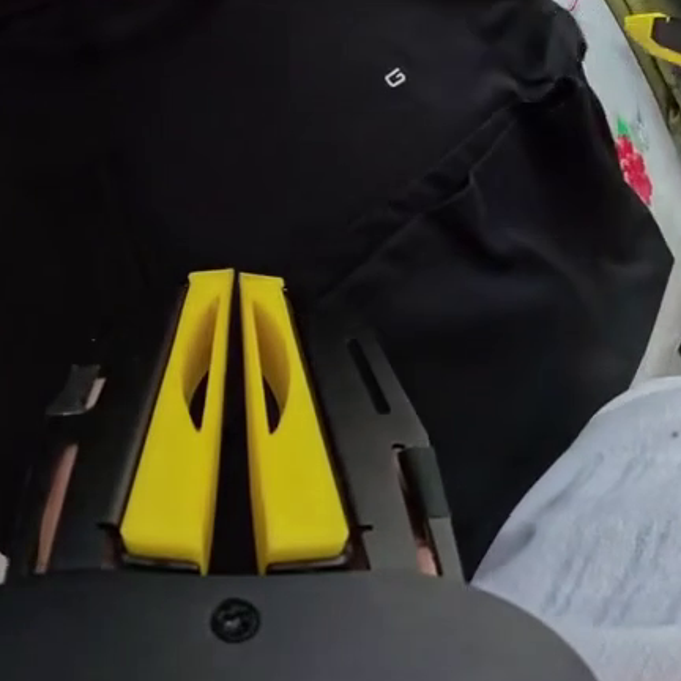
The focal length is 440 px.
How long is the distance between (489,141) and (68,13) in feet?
1.127

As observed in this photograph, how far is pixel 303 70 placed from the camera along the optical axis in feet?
0.924

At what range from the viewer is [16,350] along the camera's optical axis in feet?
0.680

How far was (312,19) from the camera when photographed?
285 millimetres

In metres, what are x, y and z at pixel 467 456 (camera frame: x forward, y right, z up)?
(0.327, 0.096, -0.086)

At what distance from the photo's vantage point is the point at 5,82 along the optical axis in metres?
0.194

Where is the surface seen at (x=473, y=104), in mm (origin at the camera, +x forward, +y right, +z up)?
(344, 123, 195)

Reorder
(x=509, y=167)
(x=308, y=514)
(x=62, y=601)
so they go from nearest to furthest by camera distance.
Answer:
(x=62, y=601), (x=308, y=514), (x=509, y=167)

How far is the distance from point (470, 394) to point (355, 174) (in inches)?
7.04

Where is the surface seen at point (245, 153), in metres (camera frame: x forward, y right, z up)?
(0.264, -0.059, 0.120)

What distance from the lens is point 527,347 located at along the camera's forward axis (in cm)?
34.6

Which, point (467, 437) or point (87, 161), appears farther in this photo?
point (467, 437)

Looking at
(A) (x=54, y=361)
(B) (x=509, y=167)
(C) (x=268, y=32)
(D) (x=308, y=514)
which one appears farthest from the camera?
(B) (x=509, y=167)

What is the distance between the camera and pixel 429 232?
0.316m

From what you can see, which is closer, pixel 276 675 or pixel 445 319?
pixel 276 675

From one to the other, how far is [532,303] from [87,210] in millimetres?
329

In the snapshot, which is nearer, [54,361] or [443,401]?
[54,361]

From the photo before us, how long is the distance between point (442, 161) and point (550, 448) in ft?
0.817

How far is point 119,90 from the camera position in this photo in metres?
0.228

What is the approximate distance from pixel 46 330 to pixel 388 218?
9.20 inches

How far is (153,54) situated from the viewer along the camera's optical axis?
0.236m

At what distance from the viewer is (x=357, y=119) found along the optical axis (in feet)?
0.978

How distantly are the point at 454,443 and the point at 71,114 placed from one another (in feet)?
1.129
